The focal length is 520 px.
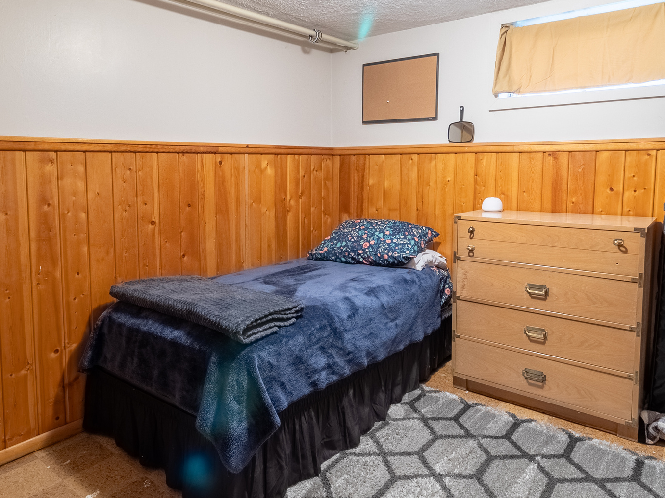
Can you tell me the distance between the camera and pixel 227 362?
1.76 m

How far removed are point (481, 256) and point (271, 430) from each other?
1.42 metres

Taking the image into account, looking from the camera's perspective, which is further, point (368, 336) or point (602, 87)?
point (602, 87)

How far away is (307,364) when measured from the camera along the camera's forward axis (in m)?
1.98

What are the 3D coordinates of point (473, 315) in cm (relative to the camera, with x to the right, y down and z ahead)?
(71, 33, 273)

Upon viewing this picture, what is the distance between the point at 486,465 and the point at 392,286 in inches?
33.9

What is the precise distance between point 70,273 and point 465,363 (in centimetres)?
197

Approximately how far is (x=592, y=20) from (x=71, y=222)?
2738 mm

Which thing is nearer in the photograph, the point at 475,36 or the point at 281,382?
the point at 281,382

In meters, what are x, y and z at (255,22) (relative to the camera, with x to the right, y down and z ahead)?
(-0.44, -1.29, 2.89)

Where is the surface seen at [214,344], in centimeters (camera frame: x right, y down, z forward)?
(-41, 33, 182)

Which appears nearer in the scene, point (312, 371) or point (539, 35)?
point (312, 371)

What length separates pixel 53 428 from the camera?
2.27 m

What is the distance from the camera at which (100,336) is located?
2.22 meters

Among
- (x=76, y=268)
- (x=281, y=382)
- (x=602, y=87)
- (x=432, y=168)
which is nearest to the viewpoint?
(x=281, y=382)

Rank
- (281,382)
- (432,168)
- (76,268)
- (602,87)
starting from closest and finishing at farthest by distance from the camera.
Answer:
(281,382) → (76,268) → (602,87) → (432,168)

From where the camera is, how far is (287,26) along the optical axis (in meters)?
3.01

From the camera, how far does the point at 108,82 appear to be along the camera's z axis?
232 cm

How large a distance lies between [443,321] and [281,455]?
58.9 inches

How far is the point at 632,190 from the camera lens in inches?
106

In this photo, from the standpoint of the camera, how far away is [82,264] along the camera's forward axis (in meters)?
2.26

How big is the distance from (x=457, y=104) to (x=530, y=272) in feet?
3.96

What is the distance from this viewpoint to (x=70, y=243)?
7.26 ft
